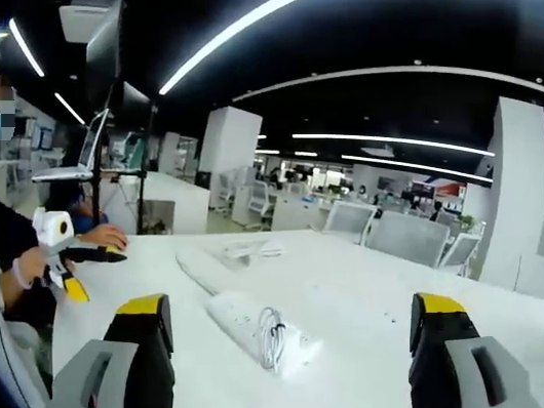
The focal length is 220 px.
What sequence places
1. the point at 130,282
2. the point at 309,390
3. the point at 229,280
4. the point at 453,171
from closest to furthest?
the point at 309,390, the point at 130,282, the point at 229,280, the point at 453,171

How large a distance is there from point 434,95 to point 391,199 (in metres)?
2.426

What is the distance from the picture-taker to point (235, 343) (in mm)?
288

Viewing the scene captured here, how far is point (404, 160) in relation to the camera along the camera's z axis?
416.3cm

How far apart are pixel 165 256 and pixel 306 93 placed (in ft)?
12.573

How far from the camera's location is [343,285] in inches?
21.76

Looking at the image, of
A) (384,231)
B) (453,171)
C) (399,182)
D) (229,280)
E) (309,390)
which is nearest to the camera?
(309,390)

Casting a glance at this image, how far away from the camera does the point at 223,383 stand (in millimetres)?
202

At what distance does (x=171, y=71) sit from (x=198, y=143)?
7.964 ft

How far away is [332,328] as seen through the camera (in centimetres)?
35.4

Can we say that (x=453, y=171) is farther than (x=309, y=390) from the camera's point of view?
Yes

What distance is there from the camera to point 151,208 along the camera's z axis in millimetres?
2015

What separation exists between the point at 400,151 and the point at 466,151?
1.586 metres

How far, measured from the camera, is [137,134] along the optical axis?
149.5cm

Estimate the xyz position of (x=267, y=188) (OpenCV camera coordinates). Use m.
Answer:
(-0.077, -0.262, 3.574)

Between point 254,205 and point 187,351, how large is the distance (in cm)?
358.0

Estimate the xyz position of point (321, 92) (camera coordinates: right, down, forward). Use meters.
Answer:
(0.831, -1.944, 3.358)

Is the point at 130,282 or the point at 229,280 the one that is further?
the point at 229,280

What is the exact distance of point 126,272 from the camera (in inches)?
16.15

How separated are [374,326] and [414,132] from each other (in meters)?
4.466

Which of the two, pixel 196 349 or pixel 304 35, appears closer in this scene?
pixel 196 349

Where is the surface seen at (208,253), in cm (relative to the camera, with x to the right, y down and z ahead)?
(-19.7, 15.3, 64.2)

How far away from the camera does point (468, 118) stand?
2107 mm
